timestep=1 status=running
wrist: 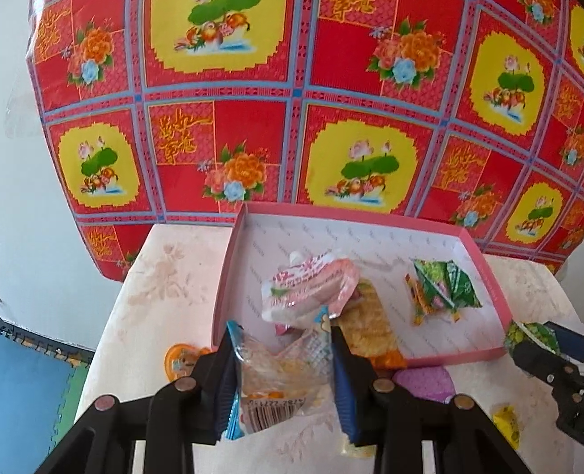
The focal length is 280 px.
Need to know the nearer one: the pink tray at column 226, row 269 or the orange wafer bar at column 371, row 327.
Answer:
the orange wafer bar
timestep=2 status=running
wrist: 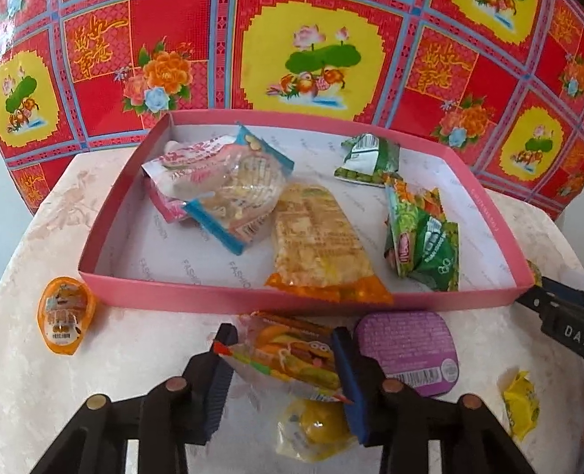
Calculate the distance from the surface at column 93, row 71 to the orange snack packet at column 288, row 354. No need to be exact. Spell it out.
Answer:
twenty-six centimetres
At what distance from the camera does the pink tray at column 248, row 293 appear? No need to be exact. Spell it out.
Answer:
eleven centimetres
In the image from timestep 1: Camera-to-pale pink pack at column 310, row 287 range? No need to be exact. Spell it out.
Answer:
eighteen centimetres
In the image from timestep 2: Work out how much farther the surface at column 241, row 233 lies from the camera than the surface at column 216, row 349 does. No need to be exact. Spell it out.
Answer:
five centimetres
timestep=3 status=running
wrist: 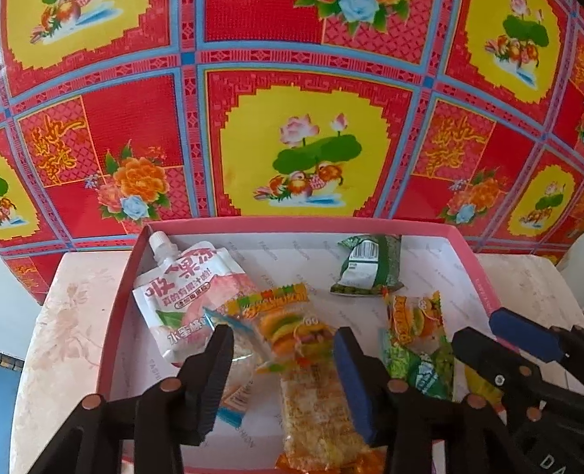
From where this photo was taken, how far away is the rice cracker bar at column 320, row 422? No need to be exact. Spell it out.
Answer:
eleven centimetres
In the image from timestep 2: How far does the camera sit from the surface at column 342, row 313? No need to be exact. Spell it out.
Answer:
thirteen centimetres
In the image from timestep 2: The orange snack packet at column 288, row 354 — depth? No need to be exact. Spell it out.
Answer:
ten centimetres
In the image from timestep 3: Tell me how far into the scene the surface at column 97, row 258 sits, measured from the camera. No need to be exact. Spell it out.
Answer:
twenty centimetres
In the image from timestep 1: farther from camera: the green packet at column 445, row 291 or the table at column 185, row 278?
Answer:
the table
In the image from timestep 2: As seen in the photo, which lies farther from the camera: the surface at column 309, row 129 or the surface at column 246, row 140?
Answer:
the surface at column 309, row 129
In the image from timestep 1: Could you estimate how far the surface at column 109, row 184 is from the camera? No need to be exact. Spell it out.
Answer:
twenty-six centimetres
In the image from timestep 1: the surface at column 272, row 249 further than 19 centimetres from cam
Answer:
yes
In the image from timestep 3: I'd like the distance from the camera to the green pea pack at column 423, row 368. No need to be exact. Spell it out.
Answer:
thirteen centimetres
